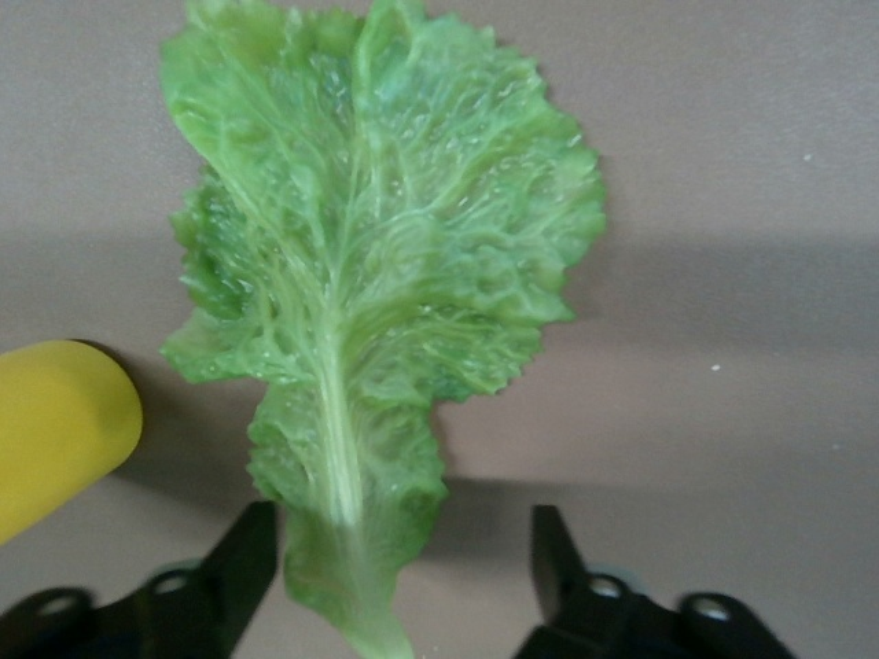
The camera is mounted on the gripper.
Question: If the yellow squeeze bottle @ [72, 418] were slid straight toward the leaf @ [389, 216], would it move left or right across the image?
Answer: right

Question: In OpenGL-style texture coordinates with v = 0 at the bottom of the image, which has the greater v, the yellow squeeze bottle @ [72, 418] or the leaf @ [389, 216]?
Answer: the leaf

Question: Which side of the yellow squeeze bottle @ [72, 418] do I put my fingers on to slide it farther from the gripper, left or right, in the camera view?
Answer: right

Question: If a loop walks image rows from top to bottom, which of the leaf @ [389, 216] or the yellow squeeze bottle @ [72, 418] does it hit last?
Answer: the yellow squeeze bottle

